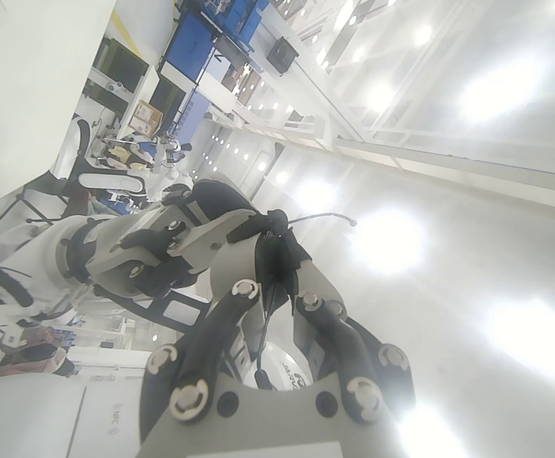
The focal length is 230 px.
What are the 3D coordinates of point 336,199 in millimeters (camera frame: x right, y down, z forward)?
(1260, -606, 4825)

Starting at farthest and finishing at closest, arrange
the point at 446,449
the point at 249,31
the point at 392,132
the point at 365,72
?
the point at 365,72
the point at 249,31
the point at 392,132
the point at 446,449

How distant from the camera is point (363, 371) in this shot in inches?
2.51

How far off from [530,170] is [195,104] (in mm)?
6235

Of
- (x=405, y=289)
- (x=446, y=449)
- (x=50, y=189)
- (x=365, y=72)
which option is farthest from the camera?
(x=365, y=72)

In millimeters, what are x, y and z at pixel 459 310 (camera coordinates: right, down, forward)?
(2090, 943, 2526)

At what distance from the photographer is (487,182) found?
2.566 metres

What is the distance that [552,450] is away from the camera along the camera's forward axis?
168.8cm

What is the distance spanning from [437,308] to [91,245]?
3.456 metres

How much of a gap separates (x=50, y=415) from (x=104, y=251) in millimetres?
288

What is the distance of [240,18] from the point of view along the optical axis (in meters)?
4.308

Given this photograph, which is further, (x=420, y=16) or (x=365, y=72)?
(x=365, y=72)

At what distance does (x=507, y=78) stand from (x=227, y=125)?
6242 millimetres

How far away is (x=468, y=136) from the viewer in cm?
291.9

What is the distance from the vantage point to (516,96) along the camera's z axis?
258.0cm

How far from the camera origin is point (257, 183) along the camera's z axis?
22.519ft

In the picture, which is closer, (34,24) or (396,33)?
(34,24)

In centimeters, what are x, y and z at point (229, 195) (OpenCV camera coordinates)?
(-3.4, -2.3, 16.2)

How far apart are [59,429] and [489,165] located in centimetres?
358.1

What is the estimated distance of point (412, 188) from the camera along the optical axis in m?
3.487

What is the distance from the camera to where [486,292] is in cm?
237.8

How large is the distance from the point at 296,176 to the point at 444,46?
3533 millimetres

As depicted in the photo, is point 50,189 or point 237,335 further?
point 50,189
